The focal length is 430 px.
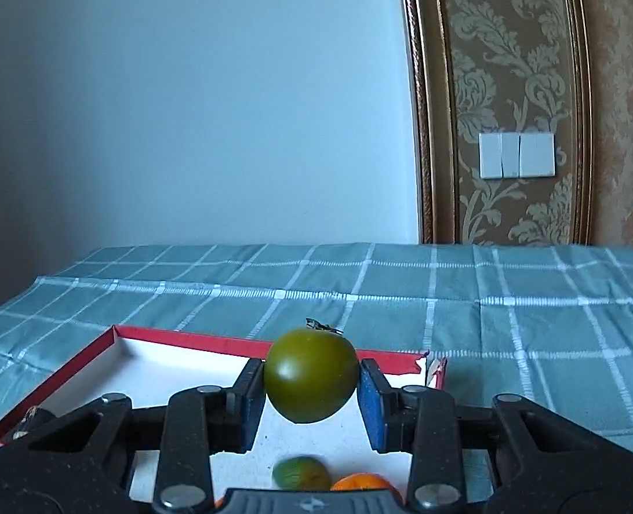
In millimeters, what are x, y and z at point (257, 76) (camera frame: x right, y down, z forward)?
(-117, -359, 808)

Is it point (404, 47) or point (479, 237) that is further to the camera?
point (479, 237)

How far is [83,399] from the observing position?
345 millimetres

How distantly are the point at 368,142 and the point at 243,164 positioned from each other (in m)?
0.26

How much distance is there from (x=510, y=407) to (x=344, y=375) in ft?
0.18

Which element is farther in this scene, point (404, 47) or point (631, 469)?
point (404, 47)

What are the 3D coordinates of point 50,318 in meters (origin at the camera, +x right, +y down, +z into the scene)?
(-0.367, 0.083, 0.515)

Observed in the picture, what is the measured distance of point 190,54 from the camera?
79.3cm

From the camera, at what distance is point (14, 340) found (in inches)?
18.05

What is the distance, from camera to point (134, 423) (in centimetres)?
8.4

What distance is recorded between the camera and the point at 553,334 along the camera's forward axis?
37.2cm

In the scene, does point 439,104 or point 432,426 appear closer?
point 432,426

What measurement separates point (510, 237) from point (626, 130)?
42.2cm

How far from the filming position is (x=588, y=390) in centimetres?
29.0

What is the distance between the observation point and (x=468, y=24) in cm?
69.6

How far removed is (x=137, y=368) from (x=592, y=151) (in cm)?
91.7

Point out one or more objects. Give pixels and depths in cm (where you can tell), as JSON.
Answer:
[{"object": "green tomato", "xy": [311, 375], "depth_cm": 12.3}, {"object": "orange", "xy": [362, 482]}, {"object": "red tray", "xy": [200, 340], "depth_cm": 37.9}, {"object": "small green fruit", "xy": [301, 473]}]

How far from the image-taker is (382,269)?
0.56m
